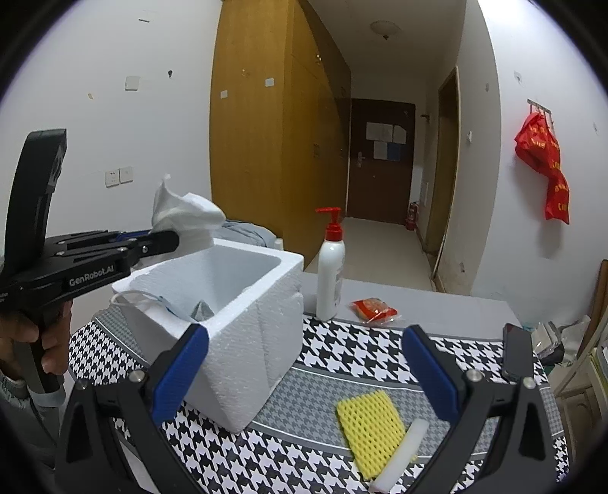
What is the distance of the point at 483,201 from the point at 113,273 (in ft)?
5.118

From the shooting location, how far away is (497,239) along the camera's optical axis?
3.157 feet

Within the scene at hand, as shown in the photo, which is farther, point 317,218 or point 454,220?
point 317,218

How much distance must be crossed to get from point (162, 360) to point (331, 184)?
276.5 centimetres

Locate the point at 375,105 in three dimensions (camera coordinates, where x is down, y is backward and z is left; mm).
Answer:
(-2430, -2976, -1121)

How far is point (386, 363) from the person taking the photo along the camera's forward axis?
0.317 m

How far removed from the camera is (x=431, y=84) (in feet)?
7.049

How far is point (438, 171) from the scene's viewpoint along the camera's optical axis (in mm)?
2187

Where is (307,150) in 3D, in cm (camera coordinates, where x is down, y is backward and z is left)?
(-87.5, -174.6, -3.0)

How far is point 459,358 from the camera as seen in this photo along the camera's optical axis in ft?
0.995

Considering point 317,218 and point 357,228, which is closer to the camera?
point 317,218

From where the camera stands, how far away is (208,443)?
0.627 ft

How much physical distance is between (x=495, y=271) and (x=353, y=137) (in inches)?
121.03

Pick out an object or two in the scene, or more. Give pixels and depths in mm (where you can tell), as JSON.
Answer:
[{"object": "black phone", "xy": [517, 353]}, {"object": "foam box", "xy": [243, 323], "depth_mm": 184}, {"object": "face mask", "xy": [167, 304]}, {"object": "white foam strip", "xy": [403, 454]}, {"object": "yellow sponge", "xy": [371, 422], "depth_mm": 217}, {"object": "white pump bottle", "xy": [331, 266], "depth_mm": 369}]

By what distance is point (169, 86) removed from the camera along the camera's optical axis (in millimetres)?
934

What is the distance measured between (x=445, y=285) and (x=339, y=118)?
232.0 cm

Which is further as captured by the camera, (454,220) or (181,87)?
(454,220)

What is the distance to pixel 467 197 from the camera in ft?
4.351
